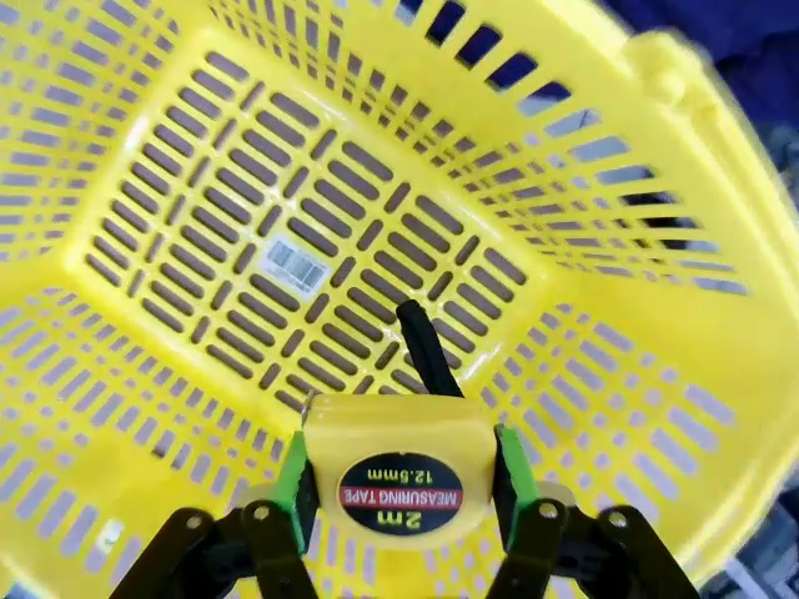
Input: I need the basket located at (237, 177) at the tape measure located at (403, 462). Do I move it left or right in the picture?
[A] right
[B] left
Output: [A] right
Input: To put the basket located at (237, 177) at the tape measure, which way in the frame must it move? Pick up or down.
[A] up
[B] down
Output: [B] down
Input: is the tape measure less than 10 cm across
[A] No
[B] Yes
Output: [B] Yes
Input: Tell me whether the tape measure has to head closer to the camera or farther from the camera to reach the basket located at (237, 177).
[A] closer
[B] farther
Output: [B] farther
